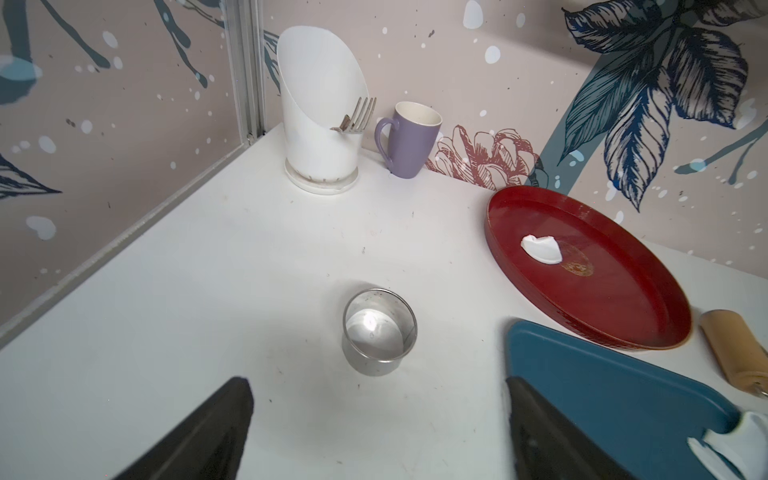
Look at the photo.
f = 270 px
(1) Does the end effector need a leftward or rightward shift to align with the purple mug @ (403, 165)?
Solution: Right
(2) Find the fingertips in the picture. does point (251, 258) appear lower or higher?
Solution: Higher
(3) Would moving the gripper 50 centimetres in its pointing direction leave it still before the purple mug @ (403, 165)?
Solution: No
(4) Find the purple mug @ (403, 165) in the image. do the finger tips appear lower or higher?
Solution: Lower
